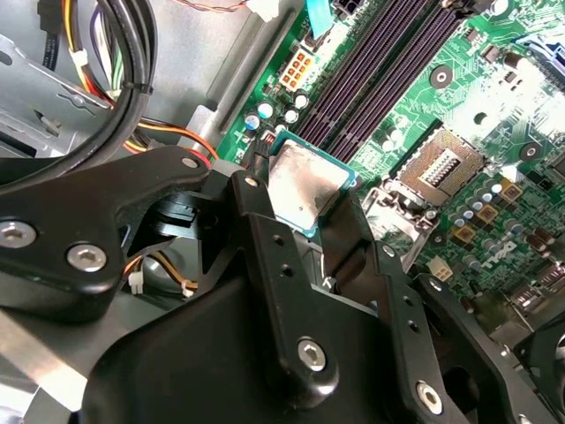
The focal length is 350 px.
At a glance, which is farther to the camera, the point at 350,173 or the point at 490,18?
the point at 490,18

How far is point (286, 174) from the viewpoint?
14.7 cm

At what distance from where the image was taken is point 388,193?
0.217 meters

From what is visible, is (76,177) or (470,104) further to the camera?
(470,104)

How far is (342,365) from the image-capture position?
7.4cm

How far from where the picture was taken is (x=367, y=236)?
0.423 ft

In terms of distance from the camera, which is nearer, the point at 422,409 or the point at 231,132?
the point at 422,409

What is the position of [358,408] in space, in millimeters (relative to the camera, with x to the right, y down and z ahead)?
(15, 39, 67)

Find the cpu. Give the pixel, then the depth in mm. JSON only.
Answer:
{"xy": [308, 181], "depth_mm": 148}

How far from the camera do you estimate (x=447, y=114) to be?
0.194 metres

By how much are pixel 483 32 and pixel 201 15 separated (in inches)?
5.72

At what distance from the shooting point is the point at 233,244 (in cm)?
9.5

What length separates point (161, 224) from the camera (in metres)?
0.106

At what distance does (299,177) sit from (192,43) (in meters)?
0.107

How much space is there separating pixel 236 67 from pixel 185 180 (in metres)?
0.121

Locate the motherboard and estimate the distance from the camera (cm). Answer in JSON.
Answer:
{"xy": [481, 79], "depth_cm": 18.5}

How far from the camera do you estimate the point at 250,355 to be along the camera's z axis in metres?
0.066

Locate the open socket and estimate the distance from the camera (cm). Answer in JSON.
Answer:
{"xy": [439, 162], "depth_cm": 20.7}

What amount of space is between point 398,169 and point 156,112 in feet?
0.492

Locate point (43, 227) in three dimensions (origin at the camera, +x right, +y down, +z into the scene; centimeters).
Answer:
(-4.4, 0.3, 6.4)
